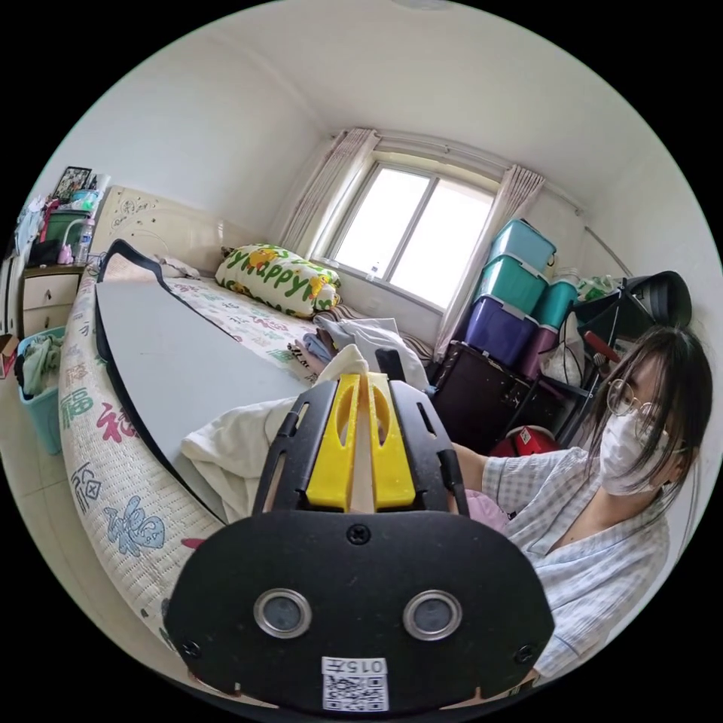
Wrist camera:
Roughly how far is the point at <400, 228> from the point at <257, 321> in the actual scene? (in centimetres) 171.3 cm
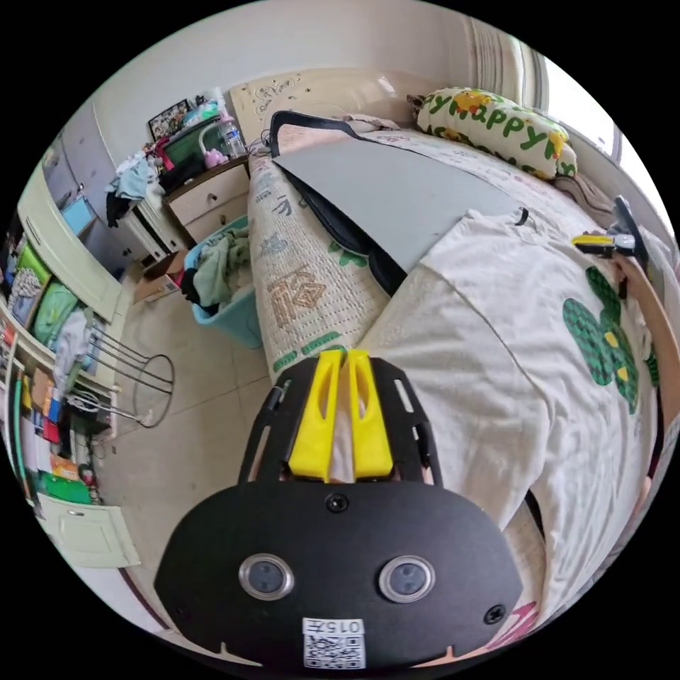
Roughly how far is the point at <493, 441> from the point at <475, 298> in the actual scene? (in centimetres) 12.1 cm
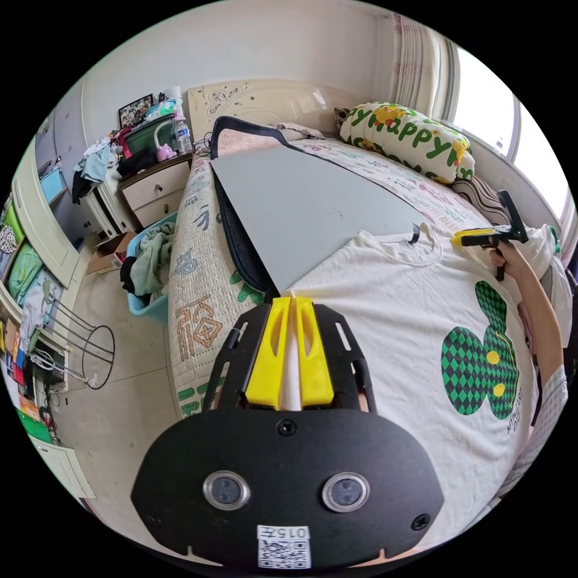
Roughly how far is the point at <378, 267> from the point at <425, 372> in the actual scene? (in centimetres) 13.5 cm
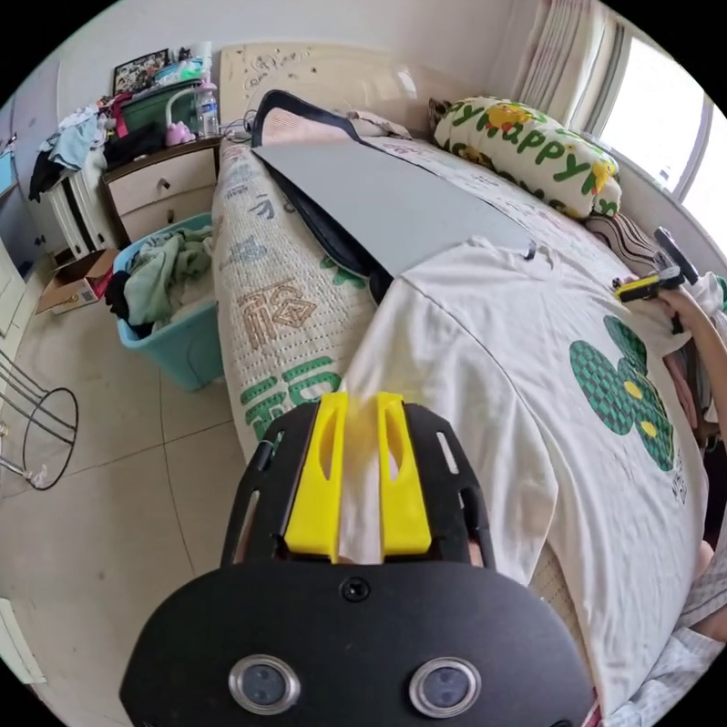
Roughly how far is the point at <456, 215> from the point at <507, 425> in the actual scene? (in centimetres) 38.4 cm
